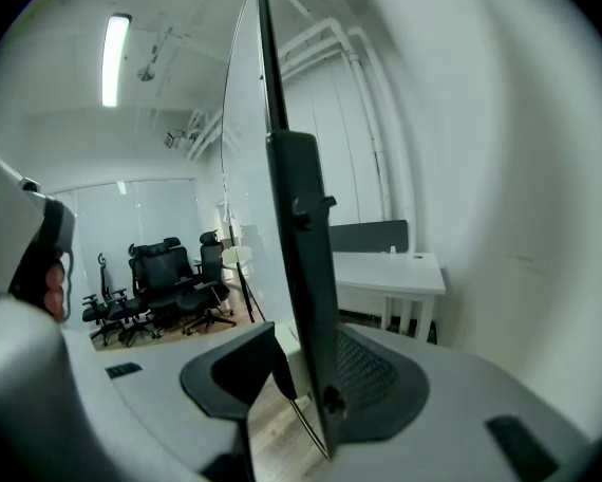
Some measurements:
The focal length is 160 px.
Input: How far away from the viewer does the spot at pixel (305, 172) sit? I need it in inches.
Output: 4.6
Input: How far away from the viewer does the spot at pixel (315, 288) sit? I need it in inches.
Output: 4.7
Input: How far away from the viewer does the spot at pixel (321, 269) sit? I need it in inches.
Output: 4.7
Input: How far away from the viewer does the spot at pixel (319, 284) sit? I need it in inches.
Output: 4.7
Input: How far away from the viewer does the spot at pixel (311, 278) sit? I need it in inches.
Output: 4.7
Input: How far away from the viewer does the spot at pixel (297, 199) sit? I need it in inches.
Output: 4.5
